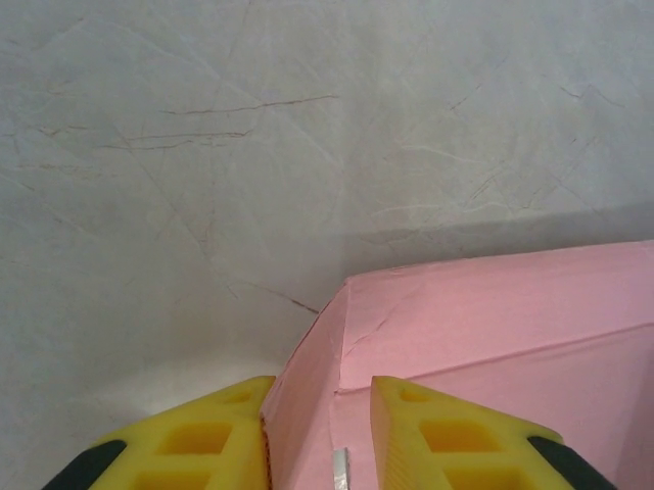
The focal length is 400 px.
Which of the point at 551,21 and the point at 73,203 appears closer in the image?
the point at 73,203

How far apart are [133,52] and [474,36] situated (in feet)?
0.338

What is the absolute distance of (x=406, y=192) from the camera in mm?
124

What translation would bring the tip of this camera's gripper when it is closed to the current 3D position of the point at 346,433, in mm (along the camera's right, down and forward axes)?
(7, 22, 28)

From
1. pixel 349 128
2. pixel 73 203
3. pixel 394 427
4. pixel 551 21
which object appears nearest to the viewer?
pixel 394 427

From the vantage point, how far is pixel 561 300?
0.145 meters

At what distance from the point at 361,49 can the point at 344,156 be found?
32 mm

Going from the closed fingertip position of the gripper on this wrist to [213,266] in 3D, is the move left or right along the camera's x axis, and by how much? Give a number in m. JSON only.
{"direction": "left", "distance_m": 0.030}

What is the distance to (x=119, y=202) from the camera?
9.9 cm

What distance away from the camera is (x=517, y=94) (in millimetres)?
136

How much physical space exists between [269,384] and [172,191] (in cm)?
5.5

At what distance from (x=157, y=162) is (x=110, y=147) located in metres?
0.011

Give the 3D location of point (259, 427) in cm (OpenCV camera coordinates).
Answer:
(-1.1, 3.1, 6.9)

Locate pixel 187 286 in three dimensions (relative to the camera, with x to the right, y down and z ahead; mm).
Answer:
(-35, 11, 106)

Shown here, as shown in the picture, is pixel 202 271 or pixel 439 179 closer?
pixel 202 271

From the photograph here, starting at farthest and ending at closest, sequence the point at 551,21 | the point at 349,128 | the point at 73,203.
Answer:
the point at 551,21 > the point at 349,128 > the point at 73,203

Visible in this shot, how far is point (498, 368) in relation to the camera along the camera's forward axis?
0.138 metres

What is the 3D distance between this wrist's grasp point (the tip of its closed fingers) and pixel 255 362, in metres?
0.028

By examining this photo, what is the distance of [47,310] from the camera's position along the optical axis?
0.096m

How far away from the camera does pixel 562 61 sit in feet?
0.463

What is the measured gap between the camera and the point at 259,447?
6.8 centimetres

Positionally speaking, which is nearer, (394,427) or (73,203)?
(394,427)

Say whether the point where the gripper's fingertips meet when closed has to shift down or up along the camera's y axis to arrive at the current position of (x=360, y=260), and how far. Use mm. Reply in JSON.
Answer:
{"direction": "up", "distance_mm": 31}

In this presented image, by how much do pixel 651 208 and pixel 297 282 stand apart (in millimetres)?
150

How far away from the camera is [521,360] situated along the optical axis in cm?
14.1

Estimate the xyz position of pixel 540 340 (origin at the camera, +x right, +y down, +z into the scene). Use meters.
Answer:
(0.079, 0.034, 0.143)

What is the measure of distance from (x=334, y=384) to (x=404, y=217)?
2.15 inches
